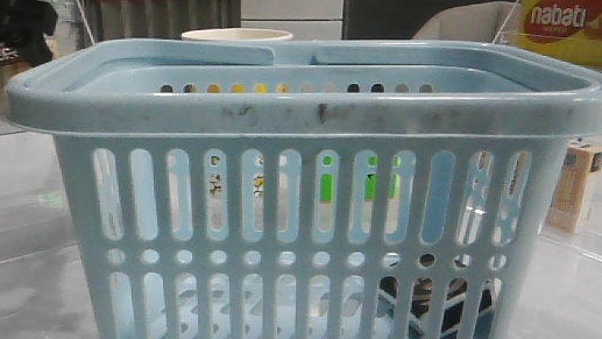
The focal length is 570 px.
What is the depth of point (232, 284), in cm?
32.7
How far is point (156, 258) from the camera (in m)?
0.32
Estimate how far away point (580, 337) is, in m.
0.40
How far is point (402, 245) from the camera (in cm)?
30.9
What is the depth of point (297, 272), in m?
0.32
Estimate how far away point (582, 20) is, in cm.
58.3
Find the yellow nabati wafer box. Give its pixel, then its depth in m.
(582, 18), 0.582 m
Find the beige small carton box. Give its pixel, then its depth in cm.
(586, 161), 52.3 cm
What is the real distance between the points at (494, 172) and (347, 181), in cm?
7.4
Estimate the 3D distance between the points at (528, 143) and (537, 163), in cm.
1.3
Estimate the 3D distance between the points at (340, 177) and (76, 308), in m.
0.25
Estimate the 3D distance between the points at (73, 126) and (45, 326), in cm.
20.2
